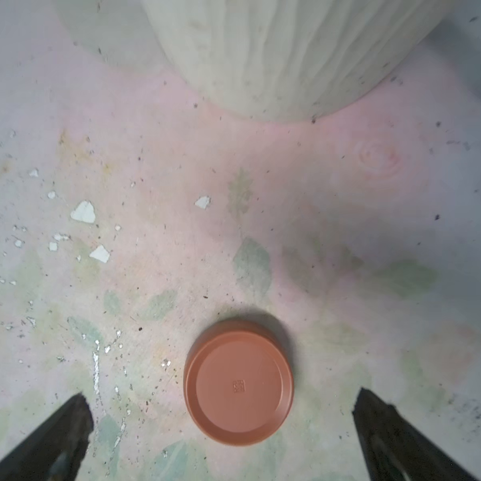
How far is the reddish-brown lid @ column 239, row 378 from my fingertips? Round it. 4 inches.
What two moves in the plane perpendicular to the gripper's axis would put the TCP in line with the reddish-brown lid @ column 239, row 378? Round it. 1 inch to the right, then 3 inches down.
